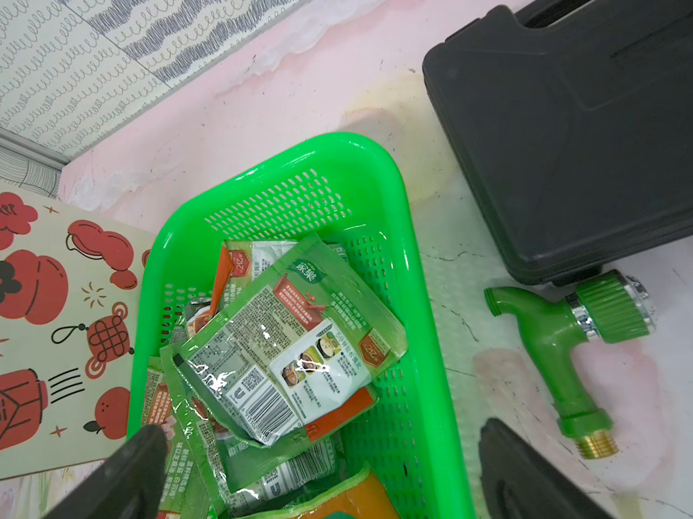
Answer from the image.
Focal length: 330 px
Which side of the green packet near (x=284, y=361), right or left from the camera's view, is farther from the green tap fitting for a hand to reach in? Answer: Left.
If the arm adds an item to the left end of the row formed by the green tap fitting and the green packet near (x=284, y=361), which one does it go next to, the green packet near (x=284, y=361) or the green tap fitting? Answer: The green packet.
The black case near (x=616, y=102) would vanish from the frame earliest under a pan in which direction, right or left? Answer: Left.
Trimming one side off the image so that the part of the black case near (x=616, y=102) is cut out, which side goes, the left or right? Answer: Right.
